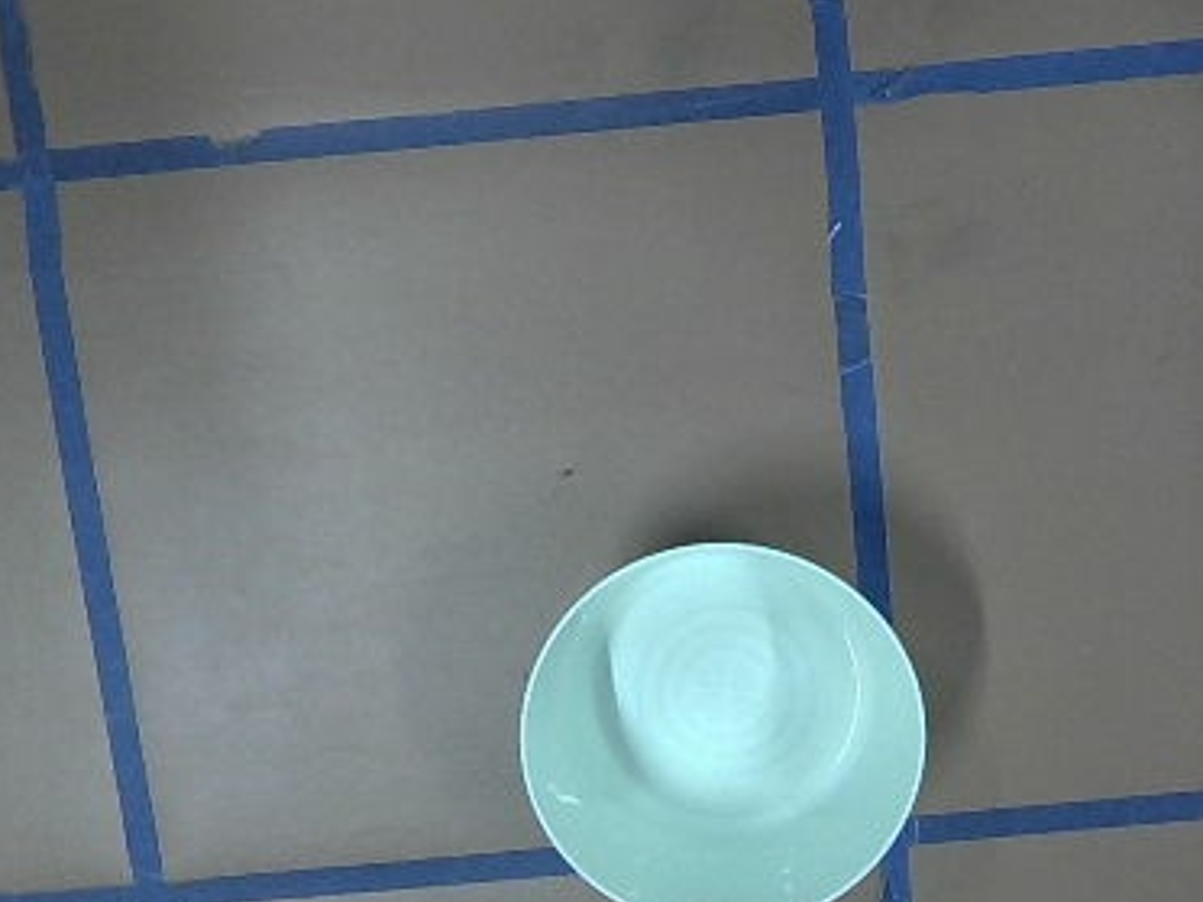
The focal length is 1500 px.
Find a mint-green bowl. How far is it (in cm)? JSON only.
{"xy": [722, 738], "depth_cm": 48.3}
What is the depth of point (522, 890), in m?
0.495
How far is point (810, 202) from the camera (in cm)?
45.6
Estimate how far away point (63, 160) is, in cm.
45.4
